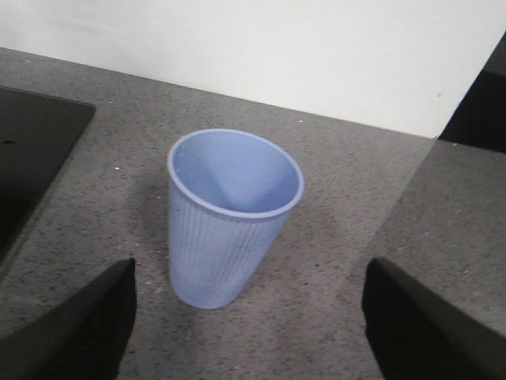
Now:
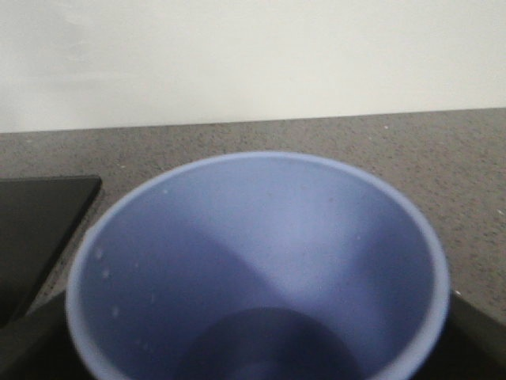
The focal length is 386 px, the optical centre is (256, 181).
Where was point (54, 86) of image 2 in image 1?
[59, 23]
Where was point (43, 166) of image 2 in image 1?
[45, 86]
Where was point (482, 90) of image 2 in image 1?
[367, 112]
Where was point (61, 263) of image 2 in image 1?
[71, 158]
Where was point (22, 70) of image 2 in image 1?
[37, 4]
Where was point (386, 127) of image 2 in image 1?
[300, 121]
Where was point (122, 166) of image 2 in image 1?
[109, 102]
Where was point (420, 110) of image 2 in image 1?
[325, 115]
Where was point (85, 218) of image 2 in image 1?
[85, 133]
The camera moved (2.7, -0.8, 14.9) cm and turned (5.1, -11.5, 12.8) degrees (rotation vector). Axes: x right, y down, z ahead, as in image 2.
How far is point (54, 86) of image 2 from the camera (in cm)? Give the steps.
Match in image 1: (59, 23)
Lens distortion: small
Corrected for the turn = (59, 23) rotated by (-5.1, 11.5, -12.8) degrees = (129, 106)
Parallax in x = 129 - 54 = 75 px
Pixels from centre = 129 - 256 = -127 px
Depth = (focal length * move right - pixels from centre * move ahead) / parallax = (386 * 2.7 - (-127) * 14.9) / 75 = (1042.2 - (-1892.3)) / 75 = 2934.5 / 75 = 39.1 cm
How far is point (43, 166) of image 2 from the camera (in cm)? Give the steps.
Match in image 1: (45, 86)
Lens distortion: small
Corrected for the turn = (45, 86) rotated by (-5.1, 11.5, -12.8) degrees = (128, 164)
Parallax in x = 128 - 43 = 85 px
Pixels from centre = 128 - 256 = -128 px
Depth = (focal length * move right - pixels from centre * move ahead) / parallax = (386 * 2.7 - (-128) * 14.9) / 85 = (1042.2 - (-1907.2)) / 85 = 2949.4 / 85 = 34.7 cm
